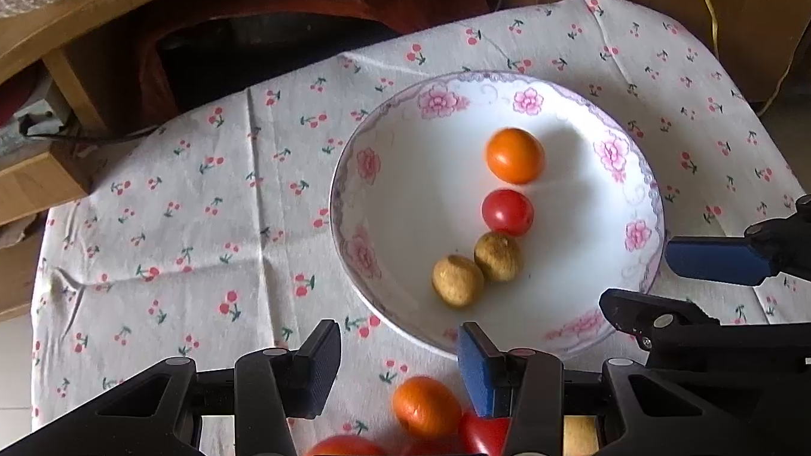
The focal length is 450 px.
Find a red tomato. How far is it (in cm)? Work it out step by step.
Location: (507, 210)
Edges: (482, 204), (533, 218)
Apparent size = sqrt((533 - 482)**2 + (218 - 204)**2) = 53 px
Physical size ~ 2.8 cm
Distance from the camera = focal length * physical size / apparent size = 450 * 2.8 / 53 = 23.8 cm
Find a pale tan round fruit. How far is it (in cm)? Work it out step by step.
Location: (457, 277)
Edges: (443, 259), (473, 301)
Apparent size = sqrt((473 - 443)**2 + (301 - 259)**2) = 52 px
Physical size ~ 2.6 cm
Distance from the camera = focal length * physical size / apparent size = 450 * 2.6 / 52 = 22.5 cm
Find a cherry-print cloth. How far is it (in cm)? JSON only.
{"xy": [201, 253], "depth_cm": 26.1}
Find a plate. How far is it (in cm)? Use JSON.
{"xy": [414, 180], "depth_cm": 26.9}
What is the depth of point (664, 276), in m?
0.24
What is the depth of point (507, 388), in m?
0.11
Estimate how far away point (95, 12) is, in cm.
20.3
